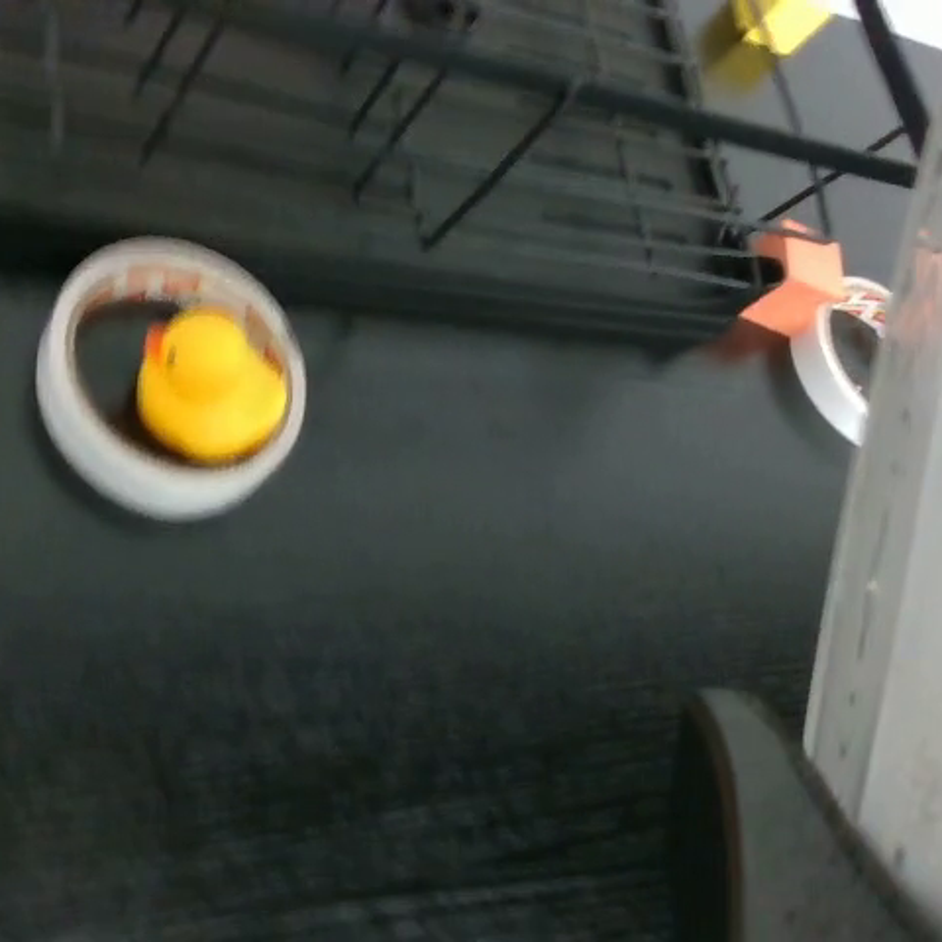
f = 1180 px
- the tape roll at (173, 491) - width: 0.101m
